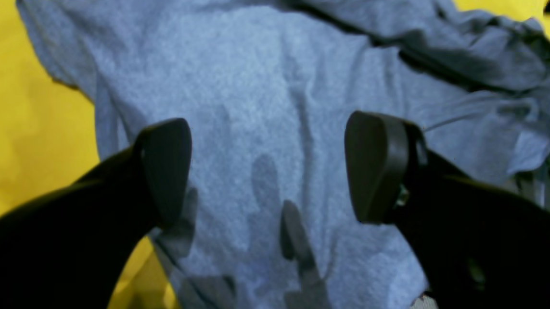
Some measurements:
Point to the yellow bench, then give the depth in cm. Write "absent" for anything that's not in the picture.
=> (14, 119), 20.8 cm
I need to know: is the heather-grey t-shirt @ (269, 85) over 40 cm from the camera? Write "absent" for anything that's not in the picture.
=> nope
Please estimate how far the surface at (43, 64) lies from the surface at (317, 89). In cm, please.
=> Around 24.6 cm.
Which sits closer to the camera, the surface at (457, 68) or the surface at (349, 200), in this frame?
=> Closer: the surface at (349, 200)
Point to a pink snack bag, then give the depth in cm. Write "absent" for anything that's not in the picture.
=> absent
